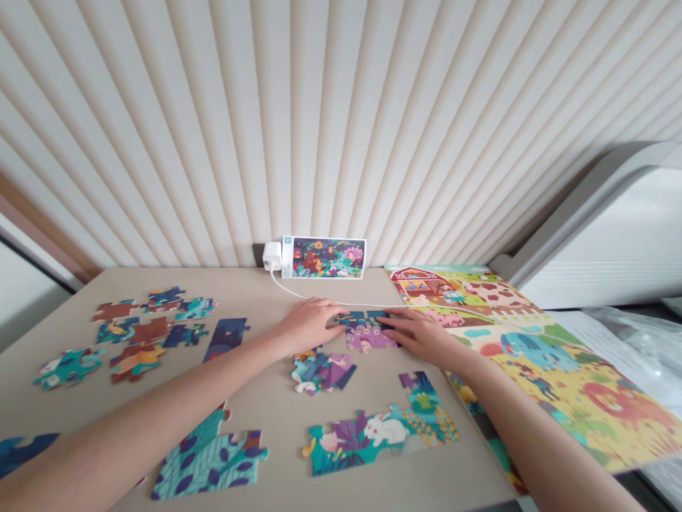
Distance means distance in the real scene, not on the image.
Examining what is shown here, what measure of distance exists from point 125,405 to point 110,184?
0.377 meters

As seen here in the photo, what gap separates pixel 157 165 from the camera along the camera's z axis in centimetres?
31.2

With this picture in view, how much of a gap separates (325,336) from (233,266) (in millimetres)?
302

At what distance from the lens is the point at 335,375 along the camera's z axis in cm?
30.1

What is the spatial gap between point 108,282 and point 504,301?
0.797 metres

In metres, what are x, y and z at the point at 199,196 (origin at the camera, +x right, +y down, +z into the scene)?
(-0.229, -0.128, 0.357)

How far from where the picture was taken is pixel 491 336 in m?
0.402

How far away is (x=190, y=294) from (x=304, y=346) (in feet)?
0.838

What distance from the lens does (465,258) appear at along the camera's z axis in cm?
59.0

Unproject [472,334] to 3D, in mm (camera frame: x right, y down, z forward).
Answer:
(239, 189, 400)

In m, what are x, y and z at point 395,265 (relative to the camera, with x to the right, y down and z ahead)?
(0.137, 0.034, 0.561)

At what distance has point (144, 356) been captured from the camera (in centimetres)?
29.1

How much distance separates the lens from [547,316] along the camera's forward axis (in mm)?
474

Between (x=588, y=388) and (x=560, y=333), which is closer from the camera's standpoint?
(x=588, y=388)

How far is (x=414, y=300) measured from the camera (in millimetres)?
459

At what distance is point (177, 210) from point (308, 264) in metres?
0.259

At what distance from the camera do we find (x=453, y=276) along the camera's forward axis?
55.4 centimetres

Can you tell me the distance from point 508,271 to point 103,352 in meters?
0.803

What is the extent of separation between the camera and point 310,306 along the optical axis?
0.339m
